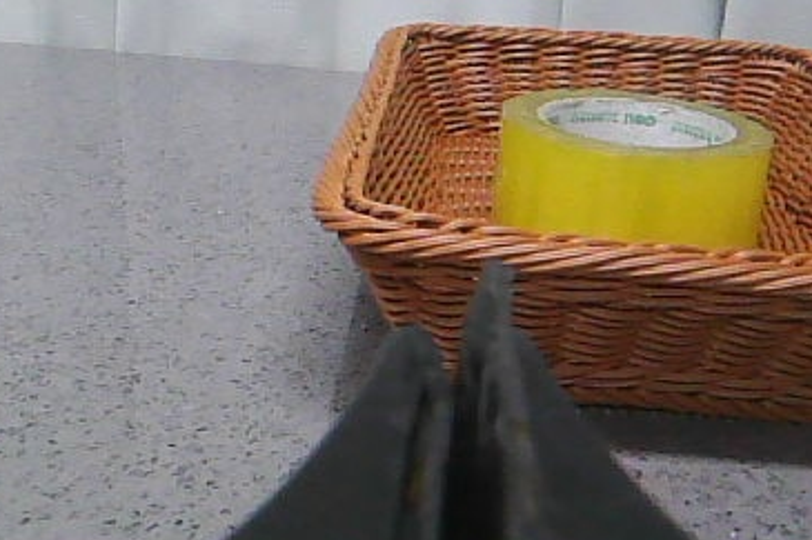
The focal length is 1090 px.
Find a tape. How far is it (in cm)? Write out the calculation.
Pixel: (624, 165)
Edge pixels: (500, 153), (766, 180)
Span in pixels = √((766 − 500)² + (180 − 153)²) = 267 px
True span ≈ 10.4 cm
Depth = focal length × true span / span in pixels = 1090 × 10.4 / 267 = 42.5 cm
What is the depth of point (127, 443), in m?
0.309
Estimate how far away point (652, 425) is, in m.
0.339
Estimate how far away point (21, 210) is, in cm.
47.8
